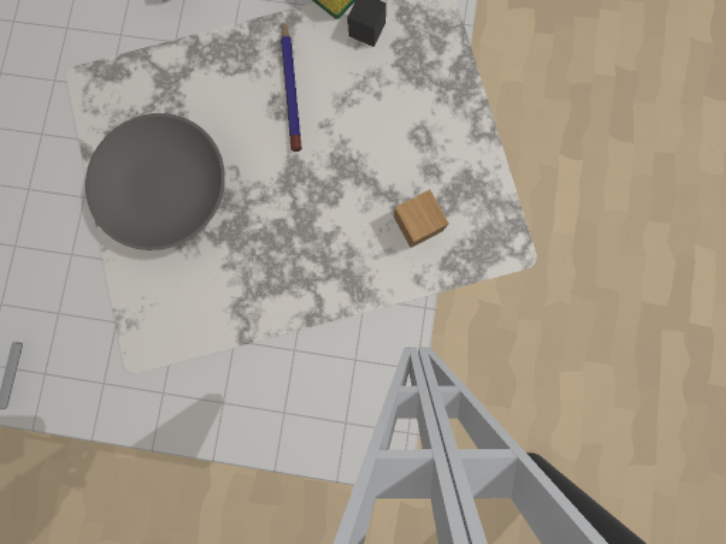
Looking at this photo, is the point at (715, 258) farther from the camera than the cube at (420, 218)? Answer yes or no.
Yes.
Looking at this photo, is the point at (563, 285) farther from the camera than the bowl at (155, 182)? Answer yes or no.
Yes.
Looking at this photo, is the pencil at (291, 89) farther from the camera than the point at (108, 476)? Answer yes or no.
No.
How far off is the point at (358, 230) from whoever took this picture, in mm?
381mm.
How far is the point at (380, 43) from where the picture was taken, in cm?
39.9cm.
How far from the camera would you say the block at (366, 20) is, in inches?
14.7in.
